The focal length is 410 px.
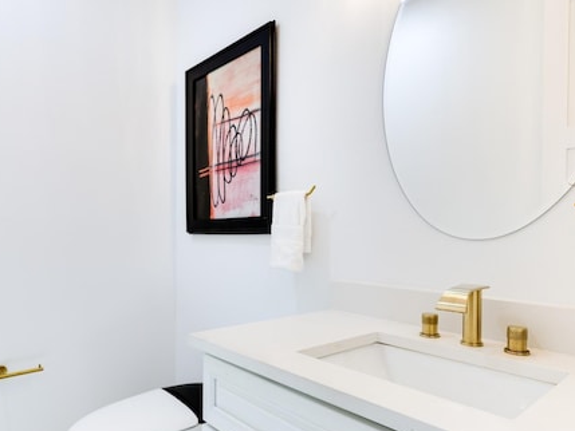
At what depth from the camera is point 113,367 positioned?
1.84m

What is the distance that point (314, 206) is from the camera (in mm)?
1350

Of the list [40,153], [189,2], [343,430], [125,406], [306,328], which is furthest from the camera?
[189,2]

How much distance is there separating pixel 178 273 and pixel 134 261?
0.22m

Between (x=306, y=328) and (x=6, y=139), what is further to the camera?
(x=6, y=139)

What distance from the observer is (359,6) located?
1240 millimetres

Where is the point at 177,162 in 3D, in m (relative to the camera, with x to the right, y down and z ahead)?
(-0.55, -0.26, 2.07)

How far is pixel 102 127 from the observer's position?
1859 mm

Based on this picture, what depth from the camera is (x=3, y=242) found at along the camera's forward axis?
1583mm

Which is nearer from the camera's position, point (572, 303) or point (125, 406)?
point (572, 303)

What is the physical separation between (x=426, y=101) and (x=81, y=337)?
5.43 feet

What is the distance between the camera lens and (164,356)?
200 cm

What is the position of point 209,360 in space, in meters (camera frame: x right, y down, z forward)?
(-0.18, 0.33, 0.91)

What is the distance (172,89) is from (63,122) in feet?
1.83

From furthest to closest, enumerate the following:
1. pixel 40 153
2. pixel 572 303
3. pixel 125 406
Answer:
pixel 40 153 → pixel 125 406 → pixel 572 303

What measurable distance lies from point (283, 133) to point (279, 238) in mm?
406

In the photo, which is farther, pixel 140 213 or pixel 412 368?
pixel 140 213

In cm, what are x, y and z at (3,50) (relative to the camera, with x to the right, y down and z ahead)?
(-110, -64, 162)

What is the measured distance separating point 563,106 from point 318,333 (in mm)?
698

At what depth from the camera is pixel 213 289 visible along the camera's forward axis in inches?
70.0

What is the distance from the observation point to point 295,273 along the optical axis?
4.58 ft

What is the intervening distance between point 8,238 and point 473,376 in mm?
1678

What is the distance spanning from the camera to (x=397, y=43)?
3.73 ft
